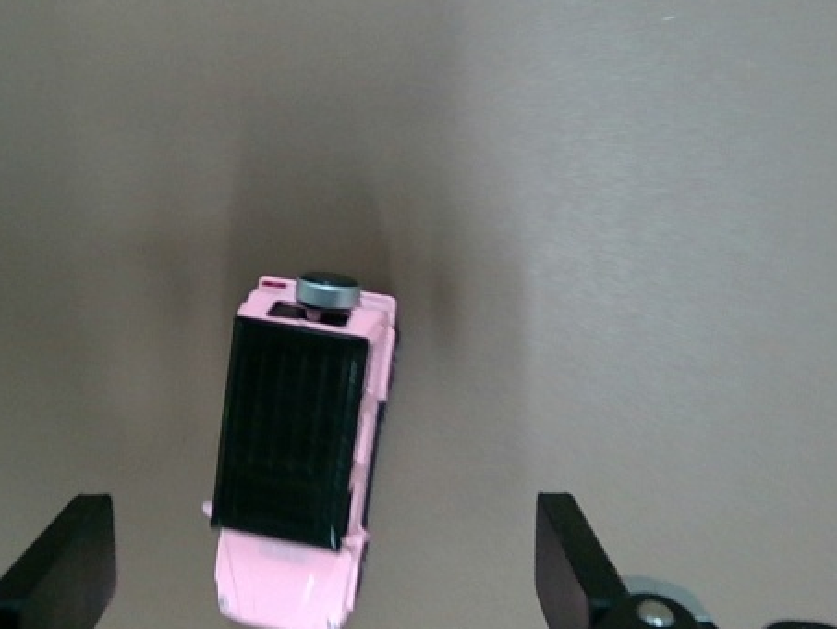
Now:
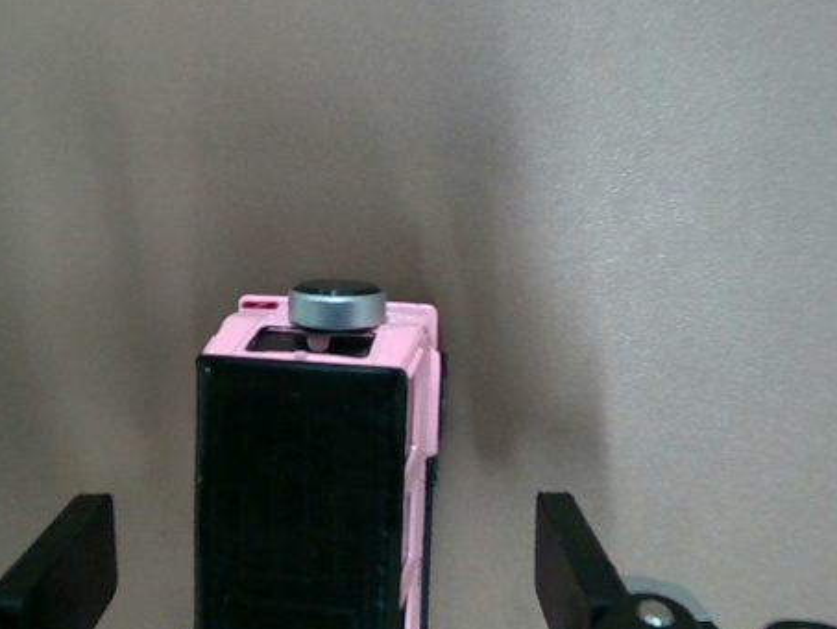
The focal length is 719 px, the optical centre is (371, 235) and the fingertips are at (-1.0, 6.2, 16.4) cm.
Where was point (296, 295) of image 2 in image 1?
[301, 281]
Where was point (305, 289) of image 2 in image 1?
[307, 278]
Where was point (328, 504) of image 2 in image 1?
[310, 421]
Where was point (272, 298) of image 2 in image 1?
[283, 280]
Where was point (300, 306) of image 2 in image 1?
[303, 289]
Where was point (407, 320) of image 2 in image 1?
[374, 306]
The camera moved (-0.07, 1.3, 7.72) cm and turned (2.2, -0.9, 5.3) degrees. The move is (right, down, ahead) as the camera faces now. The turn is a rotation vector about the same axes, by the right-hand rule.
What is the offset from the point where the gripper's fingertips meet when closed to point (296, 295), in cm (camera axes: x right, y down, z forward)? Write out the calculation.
In image 1: (301, 281)
Lens distortion: small
Without the rotation = (301, 281) rotated by (-2.2, 0.9, -5.3) degrees = (318, 314)
Disparity in x = 318 − 296 = 22 px
Pixels from centre = 318 − 371 = -53 px
Depth = (focal length × move right − pixels from centre × move ahead) ÷ disparity = (719 × (-0.07) − (-53) × 7.72) ÷ 22 = (-50.33 − (-409.16)) ÷ 22 = 358.83 ÷ 22 = 16.3 cm
Right of the camera = (x − centre x) × depth ÷ focal length = (296 − 371) × 16.3 ÷ 719 = -1.7 cm
Down from the camera = (y − centre y) × depth ÷ focal length = (295 − 235) × 16.3 ÷ 719 = 1.4 cm
Offset = (right, down, depth) − fingertips = (-1.7, 1.4, 16.3) − (-1.0, 6.2, 16.4) = (-0.7, -4.8, -0.1) cm
If I closed now, would that point be between the fingertips? no
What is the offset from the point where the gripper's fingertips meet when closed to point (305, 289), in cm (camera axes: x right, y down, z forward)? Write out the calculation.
In image 1: (307, 278)
Lens distortion: small
Without the rotation = (307, 278) rotated by (-2.2, 0.9, -5.3) degrees = (324, 311)
Disparity in y = 311 − 289 = 22 px
Pixels from centre = 311 − 235 = 76 px
Depth = (focal length × move down − pixels from centre × move ahead) ÷ disparity = (719 × 1.3 − 76 × 7.72) ÷ 22 = (934.7 − 586.72) ÷ 22 = 347.98 ÷ 22 = 15.8 cm
Right of the camera = (x − centre x) × depth ÷ focal length = (305 − 371) × 15.8 ÷ 719 = -1.5 cm
Down from the camera = (y − centre y) × depth ÷ focal length = (289 − 235) × 15.8 ÷ 719 = 1.2 cm
Offset = (right, down, depth) − fingertips = (-1.5, 1.2, 15.8) − (-1.0, 6.2, 16.4) = (-0.5, -5.0, -0.6) cm
If I closed now, would that point be between the fingertips? no
